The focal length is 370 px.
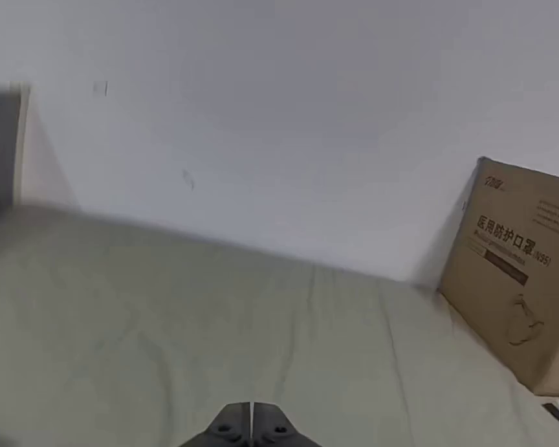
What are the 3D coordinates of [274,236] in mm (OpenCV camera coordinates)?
(-17, 41, 1161)

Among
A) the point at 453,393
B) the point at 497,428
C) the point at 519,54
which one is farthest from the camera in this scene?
the point at 519,54

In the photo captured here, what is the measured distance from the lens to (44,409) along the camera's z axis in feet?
1.16

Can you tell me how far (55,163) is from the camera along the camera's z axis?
1.04m

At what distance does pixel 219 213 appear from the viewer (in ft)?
3.70

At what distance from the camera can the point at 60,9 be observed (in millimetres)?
902

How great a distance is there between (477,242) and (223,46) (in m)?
0.98

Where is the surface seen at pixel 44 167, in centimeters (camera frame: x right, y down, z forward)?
(-76.3, -19.4, 103.4)

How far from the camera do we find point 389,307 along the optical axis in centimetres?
96.0

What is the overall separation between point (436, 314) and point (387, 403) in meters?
0.53

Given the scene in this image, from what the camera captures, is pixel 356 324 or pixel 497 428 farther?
pixel 356 324

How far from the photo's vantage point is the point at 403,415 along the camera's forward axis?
1.731 ft

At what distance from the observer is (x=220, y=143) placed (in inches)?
42.28

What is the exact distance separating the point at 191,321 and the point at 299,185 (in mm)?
601

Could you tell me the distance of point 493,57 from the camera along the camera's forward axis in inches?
41.50

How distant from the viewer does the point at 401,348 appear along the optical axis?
2.460ft

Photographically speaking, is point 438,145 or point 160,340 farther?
point 438,145

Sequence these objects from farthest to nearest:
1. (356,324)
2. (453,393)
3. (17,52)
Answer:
(17,52)
(356,324)
(453,393)

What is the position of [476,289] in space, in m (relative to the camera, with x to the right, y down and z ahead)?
(0.610, 0.194, 1.023)

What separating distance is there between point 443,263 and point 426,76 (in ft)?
2.12

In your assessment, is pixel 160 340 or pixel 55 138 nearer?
pixel 160 340

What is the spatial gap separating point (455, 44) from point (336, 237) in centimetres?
76.1

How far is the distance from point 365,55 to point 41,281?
1047mm
